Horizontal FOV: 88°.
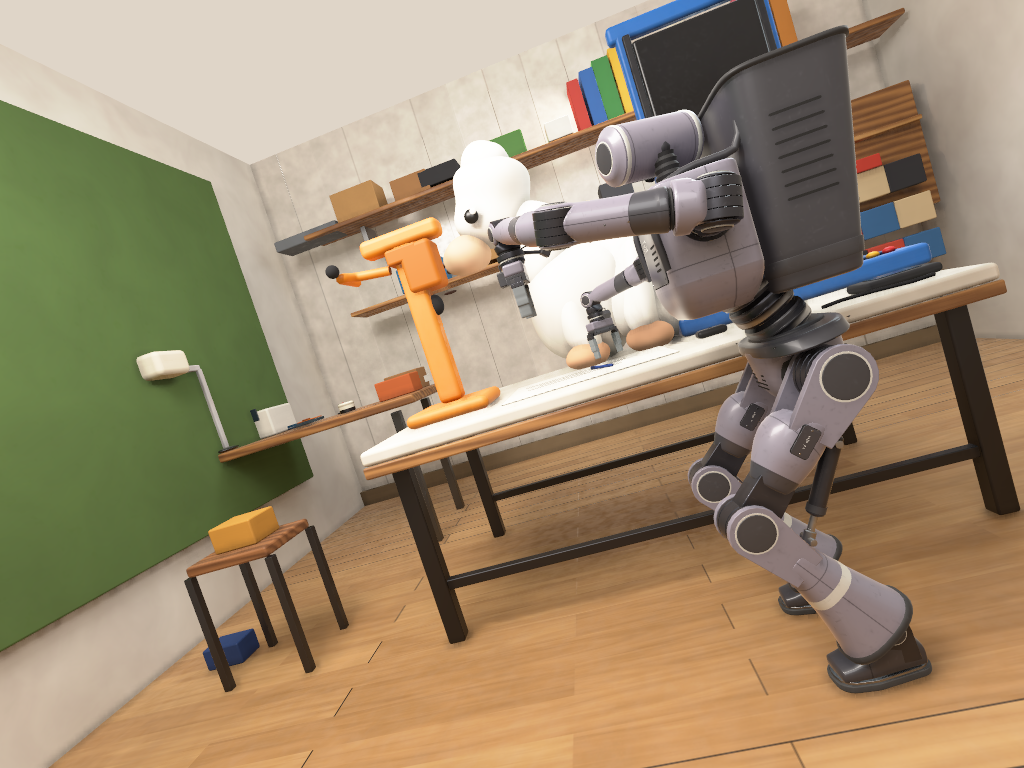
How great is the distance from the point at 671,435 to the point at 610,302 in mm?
1757

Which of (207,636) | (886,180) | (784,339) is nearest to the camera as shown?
(784,339)

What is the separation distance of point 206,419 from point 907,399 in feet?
12.523

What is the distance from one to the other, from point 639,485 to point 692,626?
134.1cm

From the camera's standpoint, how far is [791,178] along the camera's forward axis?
1.038 meters

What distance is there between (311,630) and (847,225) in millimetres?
2409

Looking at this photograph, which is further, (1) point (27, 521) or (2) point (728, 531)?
(1) point (27, 521)

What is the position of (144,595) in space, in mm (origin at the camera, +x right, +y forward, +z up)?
(-1646, 2383, -947)

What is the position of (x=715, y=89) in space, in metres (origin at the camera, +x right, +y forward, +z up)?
(0.411, 1.075, 0.595)

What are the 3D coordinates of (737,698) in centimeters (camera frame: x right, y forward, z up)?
(50.2, 118.3, -70.0)

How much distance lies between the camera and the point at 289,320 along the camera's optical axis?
426.9 cm

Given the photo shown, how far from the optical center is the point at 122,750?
180.8 centimetres

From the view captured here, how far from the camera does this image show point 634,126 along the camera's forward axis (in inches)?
46.71

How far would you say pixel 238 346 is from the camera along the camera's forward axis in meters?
3.468

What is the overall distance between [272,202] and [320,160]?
53.8cm

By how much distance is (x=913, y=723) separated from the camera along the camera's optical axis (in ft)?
3.253

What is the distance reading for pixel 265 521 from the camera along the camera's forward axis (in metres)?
2.066

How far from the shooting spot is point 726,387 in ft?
13.274

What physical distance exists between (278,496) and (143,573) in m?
1.089

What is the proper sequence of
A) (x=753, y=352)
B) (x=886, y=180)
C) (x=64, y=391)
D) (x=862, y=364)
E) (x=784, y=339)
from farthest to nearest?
1. (x=886, y=180)
2. (x=64, y=391)
3. (x=753, y=352)
4. (x=784, y=339)
5. (x=862, y=364)

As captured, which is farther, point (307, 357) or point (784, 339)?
point (307, 357)

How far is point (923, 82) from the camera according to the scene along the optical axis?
11.082 ft

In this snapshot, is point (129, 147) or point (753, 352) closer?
point (753, 352)
